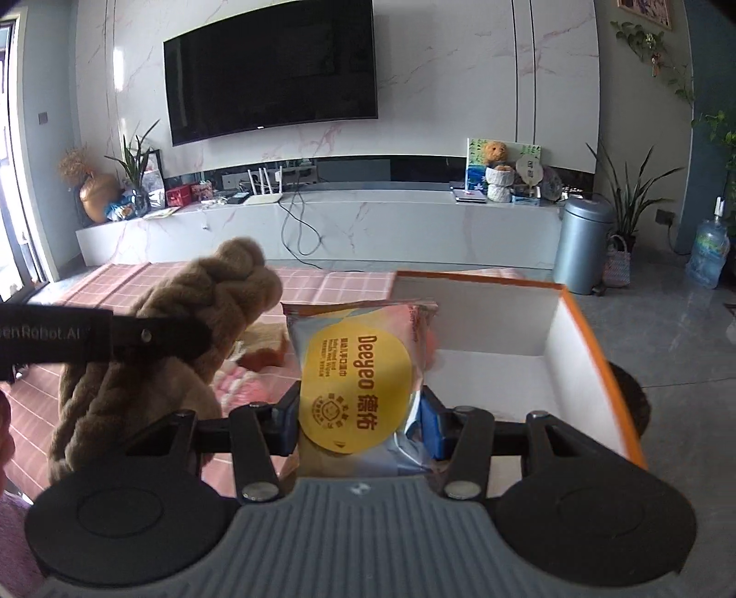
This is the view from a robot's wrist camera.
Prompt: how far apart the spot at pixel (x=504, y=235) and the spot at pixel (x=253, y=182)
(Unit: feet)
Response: 4.5

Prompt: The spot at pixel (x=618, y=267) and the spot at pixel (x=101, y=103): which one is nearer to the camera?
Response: spot at pixel (x=618, y=267)

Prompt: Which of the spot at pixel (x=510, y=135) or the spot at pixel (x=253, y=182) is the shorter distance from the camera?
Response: spot at pixel (x=510, y=135)

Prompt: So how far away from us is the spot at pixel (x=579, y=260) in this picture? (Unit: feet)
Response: 4.3

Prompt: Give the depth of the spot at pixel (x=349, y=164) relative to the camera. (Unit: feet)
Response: 5.7

